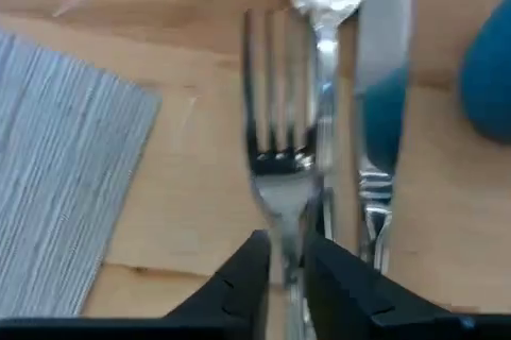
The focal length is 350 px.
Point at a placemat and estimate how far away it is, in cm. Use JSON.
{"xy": [38, 122], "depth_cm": 13.7}
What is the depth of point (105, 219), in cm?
13.8
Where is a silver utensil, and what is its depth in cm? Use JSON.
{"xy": [388, 97], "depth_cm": 12.7}
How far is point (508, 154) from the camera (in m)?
0.13
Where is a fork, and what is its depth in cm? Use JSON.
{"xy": [287, 176], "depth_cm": 13.1}
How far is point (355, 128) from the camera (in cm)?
13.1
